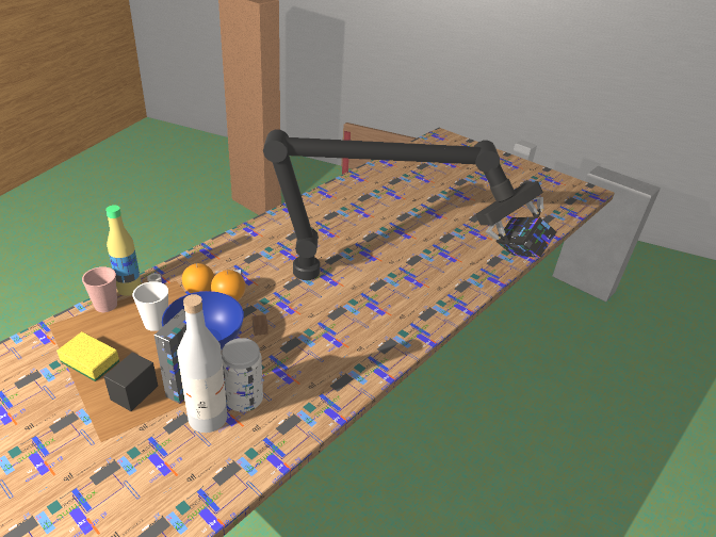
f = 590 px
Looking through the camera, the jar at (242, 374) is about 108.5 centimetres away.
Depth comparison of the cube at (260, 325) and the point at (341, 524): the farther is the point at (341, 524).
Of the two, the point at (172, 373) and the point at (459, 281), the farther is the point at (459, 281).
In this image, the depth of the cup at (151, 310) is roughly 126.7 centimetres.
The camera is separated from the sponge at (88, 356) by 119.1 centimetres.
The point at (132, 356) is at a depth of 115.4 centimetres.
